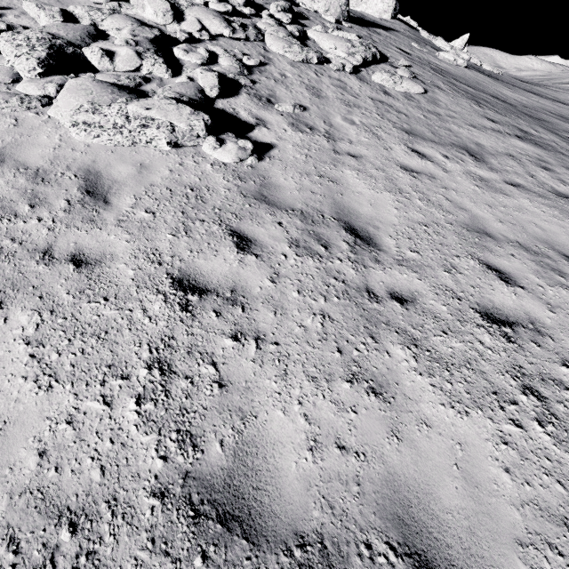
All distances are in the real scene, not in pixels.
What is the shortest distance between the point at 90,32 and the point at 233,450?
32.6ft

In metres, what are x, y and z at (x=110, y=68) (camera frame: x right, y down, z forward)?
(-4.07, -5.07, 6.66)

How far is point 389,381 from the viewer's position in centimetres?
313

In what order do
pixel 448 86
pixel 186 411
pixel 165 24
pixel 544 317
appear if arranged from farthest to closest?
1. pixel 448 86
2. pixel 165 24
3. pixel 544 317
4. pixel 186 411

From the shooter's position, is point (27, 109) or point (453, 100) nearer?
point (27, 109)

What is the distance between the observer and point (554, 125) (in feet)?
39.9

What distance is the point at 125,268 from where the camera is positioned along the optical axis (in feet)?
11.5

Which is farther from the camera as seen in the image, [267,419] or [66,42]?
[66,42]

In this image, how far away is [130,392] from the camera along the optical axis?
8.77 ft

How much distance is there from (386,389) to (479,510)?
3.88 feet

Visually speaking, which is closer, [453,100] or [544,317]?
[544,317]

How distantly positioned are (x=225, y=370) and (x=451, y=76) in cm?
1846

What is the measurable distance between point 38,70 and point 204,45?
4.63m

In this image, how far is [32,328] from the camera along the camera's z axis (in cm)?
291

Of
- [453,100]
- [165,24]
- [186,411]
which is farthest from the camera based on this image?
[453,100]

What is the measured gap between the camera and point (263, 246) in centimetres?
413

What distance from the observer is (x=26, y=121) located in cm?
510

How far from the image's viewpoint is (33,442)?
7.70 feet

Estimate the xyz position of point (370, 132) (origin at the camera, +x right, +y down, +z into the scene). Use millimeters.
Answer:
(2275, -4019, 7543)

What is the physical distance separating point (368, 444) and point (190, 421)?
1.67 meters

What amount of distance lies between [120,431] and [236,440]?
1003 mm

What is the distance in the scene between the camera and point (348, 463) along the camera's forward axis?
101 inches

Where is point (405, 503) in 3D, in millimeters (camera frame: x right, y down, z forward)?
(1039, 1876, 2436)
